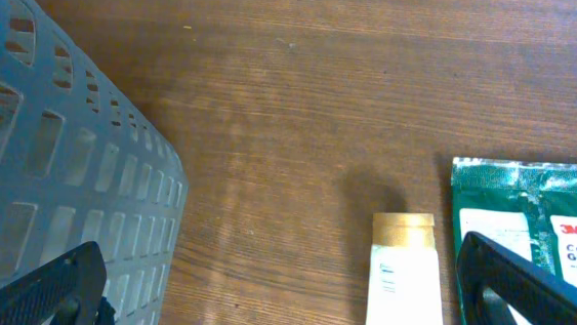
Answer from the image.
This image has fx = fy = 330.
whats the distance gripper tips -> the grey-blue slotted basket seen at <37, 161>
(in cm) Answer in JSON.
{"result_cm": 10.6}
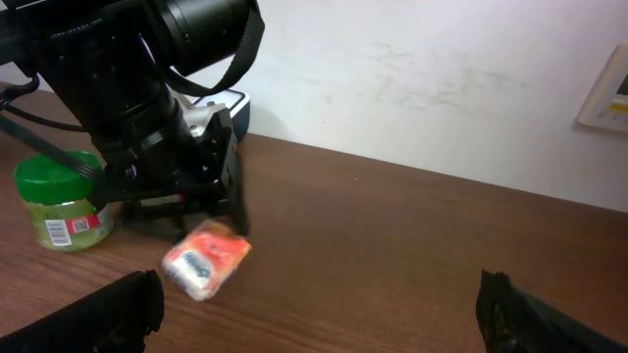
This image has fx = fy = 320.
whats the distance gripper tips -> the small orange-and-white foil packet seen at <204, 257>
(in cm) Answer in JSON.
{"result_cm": 23.6}
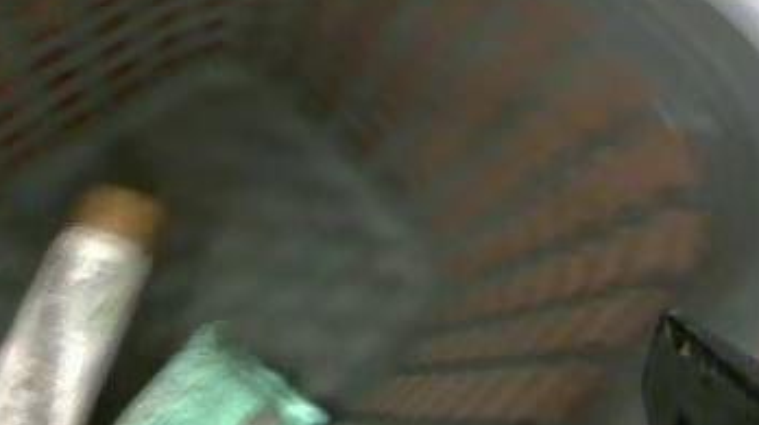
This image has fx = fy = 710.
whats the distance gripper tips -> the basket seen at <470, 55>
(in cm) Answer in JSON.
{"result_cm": 25.3}
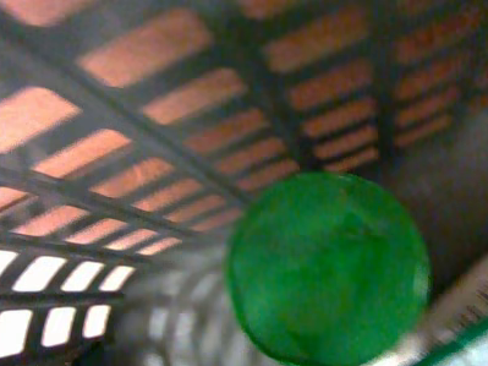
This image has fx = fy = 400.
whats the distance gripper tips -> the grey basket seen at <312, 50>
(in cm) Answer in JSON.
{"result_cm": 8.2}
